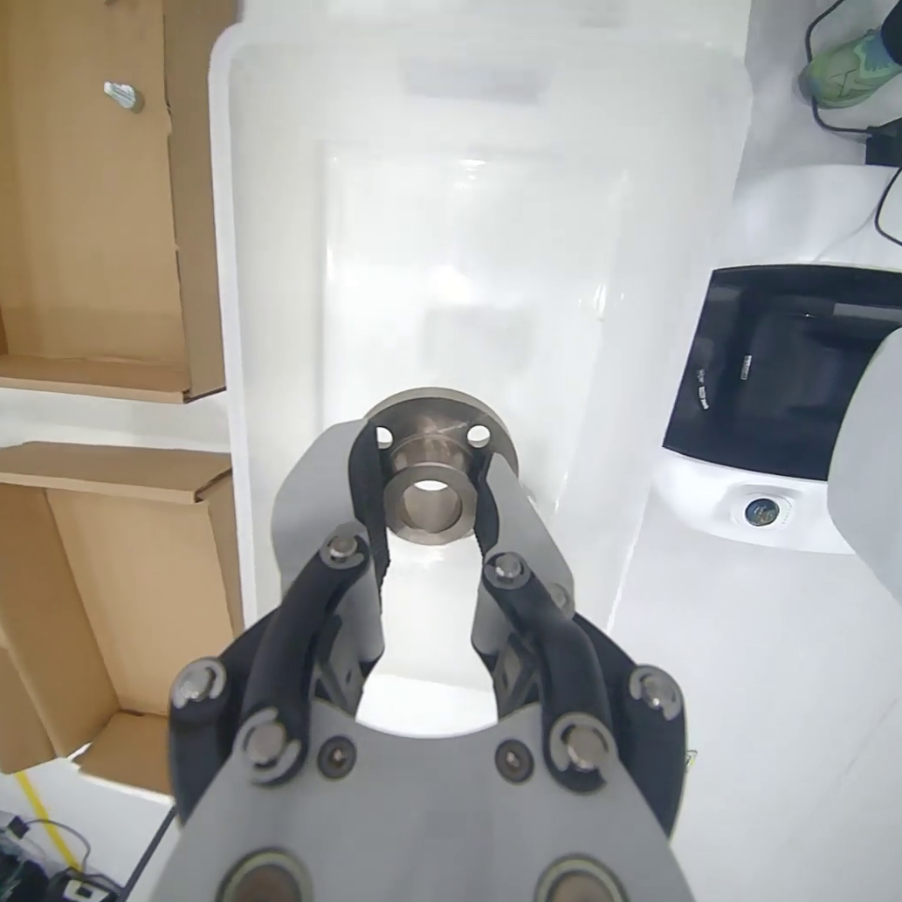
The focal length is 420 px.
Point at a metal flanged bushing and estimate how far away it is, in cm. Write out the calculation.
Location: (437, 437)
Edge pixels: (433, 389), (460, 537)
Apparent size = √((460 − 433)² + (537 − 389)²) = 150 px
Physical size ≈ 4.8 cm
Depth = focal length × physical size / apparent size = 420 × 4.8 / 150 = 13.4 cm
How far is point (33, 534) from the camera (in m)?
0.342
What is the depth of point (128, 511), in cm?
33.9
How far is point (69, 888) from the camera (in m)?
2.232
